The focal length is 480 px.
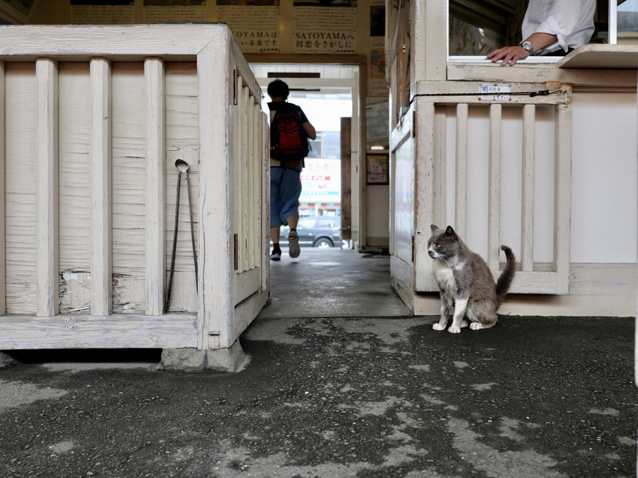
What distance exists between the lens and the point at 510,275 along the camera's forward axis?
2.63 meters

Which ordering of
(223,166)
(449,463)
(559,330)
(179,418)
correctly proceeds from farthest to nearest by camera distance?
(559,330) > (223,166) > (179,418) > (449,463)

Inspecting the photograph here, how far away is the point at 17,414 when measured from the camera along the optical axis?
1448mm

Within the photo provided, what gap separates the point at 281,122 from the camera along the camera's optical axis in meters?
5.27

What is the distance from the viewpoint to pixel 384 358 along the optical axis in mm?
2027

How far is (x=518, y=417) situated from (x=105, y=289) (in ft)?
4.98

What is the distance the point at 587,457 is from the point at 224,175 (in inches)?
56.3

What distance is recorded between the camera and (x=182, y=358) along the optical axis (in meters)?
1.85

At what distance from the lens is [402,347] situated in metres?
2.18

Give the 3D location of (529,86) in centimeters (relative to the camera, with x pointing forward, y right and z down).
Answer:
(269, 118, -85)

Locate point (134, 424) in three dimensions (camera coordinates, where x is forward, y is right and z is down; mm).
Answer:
(1387, -532, 534)

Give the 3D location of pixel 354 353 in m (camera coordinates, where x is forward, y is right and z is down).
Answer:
(2.09, 0.15, 0.50)

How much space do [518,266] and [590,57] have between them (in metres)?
1.17

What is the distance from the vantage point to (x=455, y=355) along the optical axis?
6.77 ft

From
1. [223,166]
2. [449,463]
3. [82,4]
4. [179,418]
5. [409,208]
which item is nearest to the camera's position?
[449,463]

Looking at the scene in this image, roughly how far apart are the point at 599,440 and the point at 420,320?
1421 mm

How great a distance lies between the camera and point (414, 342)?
2.26 meters

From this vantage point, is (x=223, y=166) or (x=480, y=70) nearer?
(x=223, y=166)

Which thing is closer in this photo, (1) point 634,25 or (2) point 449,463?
(2) point 449,463

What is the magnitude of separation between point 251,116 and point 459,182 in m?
1.22

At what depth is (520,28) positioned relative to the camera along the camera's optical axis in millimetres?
3348

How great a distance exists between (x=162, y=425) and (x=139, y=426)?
0.21 ft

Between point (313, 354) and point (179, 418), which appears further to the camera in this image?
point (313, 354)
